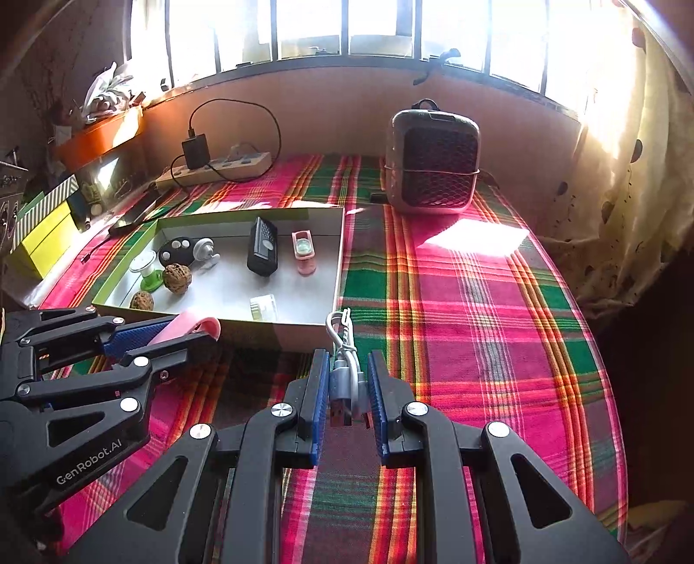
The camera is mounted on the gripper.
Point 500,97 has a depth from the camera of 0.353 metres.
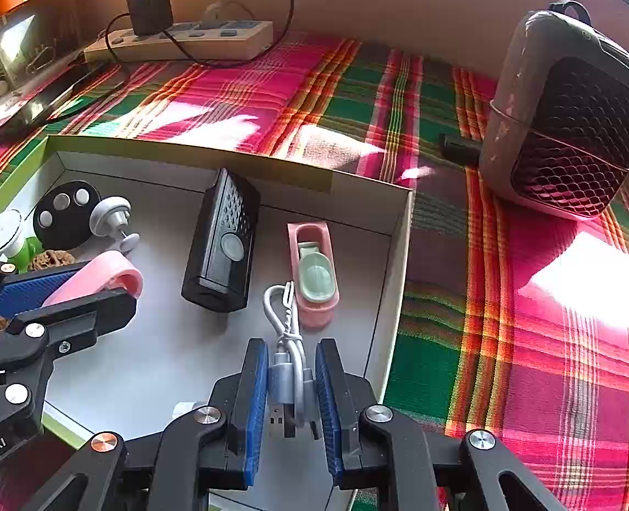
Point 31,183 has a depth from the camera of 0.168 metres.
